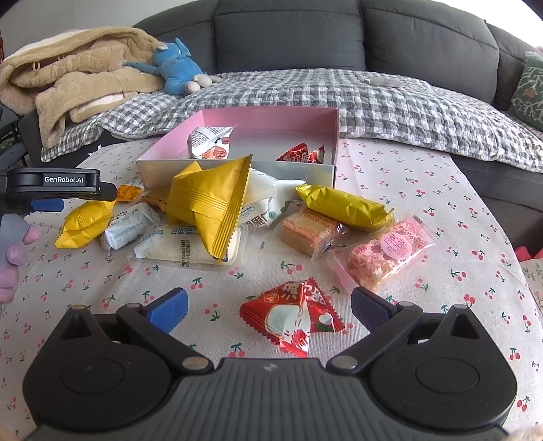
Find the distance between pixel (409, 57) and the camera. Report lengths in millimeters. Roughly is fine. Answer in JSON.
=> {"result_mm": 625}
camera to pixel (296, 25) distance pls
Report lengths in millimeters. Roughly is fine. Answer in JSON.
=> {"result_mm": 687}
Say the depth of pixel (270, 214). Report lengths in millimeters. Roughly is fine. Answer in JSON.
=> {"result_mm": 228}
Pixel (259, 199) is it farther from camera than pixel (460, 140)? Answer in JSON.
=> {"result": false}
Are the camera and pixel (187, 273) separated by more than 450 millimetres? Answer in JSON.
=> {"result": false}
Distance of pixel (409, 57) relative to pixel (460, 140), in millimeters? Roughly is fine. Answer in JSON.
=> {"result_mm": 553}
